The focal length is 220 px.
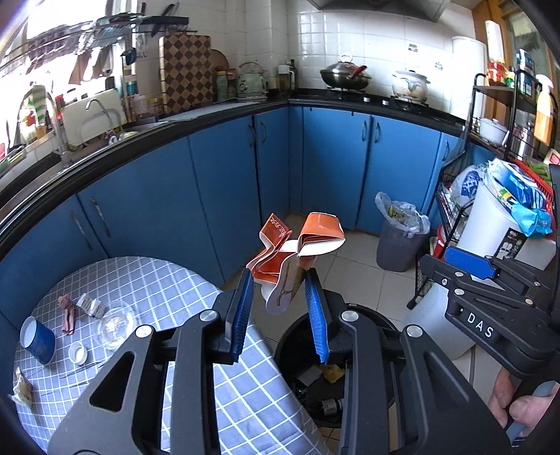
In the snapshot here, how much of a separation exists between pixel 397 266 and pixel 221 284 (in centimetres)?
93.3

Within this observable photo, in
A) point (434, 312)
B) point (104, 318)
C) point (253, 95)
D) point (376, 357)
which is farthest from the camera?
point (253, 95)

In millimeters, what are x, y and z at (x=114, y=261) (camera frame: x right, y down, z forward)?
(-345, 77, 350)

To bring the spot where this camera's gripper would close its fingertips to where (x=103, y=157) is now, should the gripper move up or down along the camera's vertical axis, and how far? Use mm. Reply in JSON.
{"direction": "up", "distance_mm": 196}

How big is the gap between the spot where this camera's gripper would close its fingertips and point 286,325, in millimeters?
849

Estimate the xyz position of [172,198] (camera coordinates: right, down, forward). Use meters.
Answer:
(-0.328, -0.081, 0.602)

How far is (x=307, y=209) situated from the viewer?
1.444 m

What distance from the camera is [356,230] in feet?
4.532

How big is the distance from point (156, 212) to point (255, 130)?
21.95 inches

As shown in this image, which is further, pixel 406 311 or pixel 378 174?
pixel 378 174

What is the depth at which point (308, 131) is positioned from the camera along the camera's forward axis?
112.3cm

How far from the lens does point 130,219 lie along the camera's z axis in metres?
0.481

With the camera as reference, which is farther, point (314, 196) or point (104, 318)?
point (314, 196)

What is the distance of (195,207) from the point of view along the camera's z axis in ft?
2.315

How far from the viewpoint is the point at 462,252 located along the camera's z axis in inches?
5.73

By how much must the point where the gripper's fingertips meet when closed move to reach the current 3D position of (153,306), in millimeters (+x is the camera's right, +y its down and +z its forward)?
(-198, 92, 150)

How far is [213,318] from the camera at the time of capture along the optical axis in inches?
2.85

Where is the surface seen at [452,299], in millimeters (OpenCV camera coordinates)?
(101, 43, 91)

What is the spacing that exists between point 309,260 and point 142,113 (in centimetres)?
109.2

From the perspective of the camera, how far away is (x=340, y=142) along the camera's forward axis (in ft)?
3.518

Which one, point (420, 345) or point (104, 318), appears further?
point (104, 318)

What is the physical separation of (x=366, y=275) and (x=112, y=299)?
3.679 ft

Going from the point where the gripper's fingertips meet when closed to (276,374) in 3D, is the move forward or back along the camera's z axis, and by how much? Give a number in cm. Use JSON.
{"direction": "forward", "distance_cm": 7.9}

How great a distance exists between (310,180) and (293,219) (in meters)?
0.308

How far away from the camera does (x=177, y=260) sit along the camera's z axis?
0.686m

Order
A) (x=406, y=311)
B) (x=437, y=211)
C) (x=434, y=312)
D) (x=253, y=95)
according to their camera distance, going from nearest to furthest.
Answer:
(x=434, y=312) → (x=406, y=311) → (x=437, y=211) → (x=253, y=95)

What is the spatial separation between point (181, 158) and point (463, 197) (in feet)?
3.090
